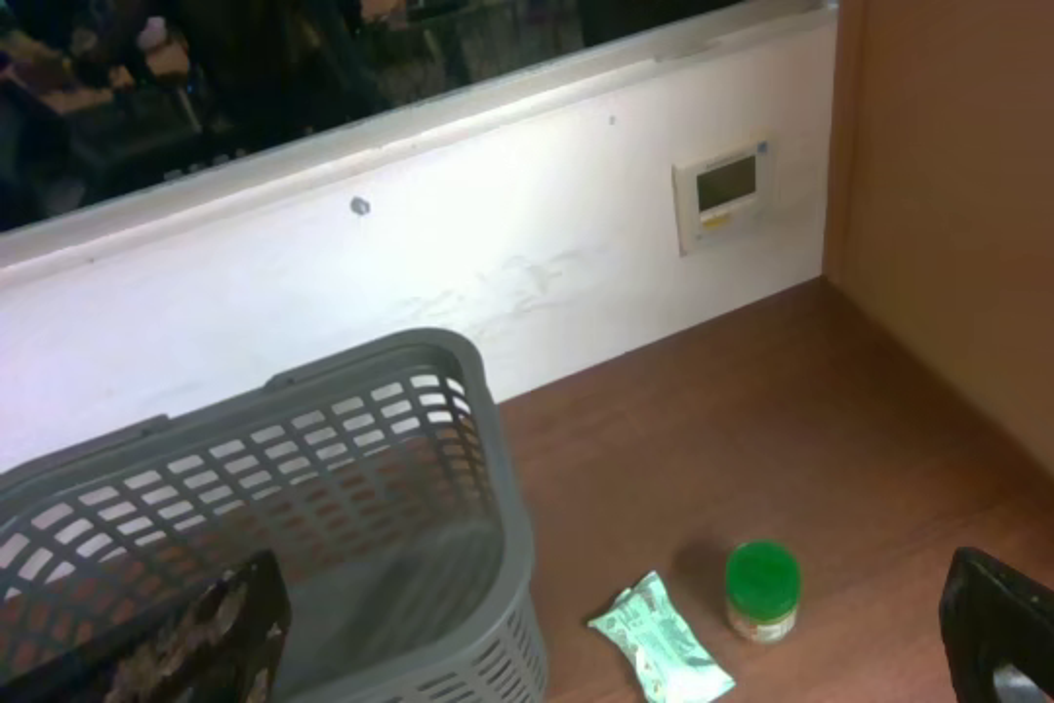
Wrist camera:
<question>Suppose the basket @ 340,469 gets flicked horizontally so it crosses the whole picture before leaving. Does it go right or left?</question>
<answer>Right</answer>
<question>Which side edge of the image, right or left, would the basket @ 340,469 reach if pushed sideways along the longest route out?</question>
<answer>Right</answer>
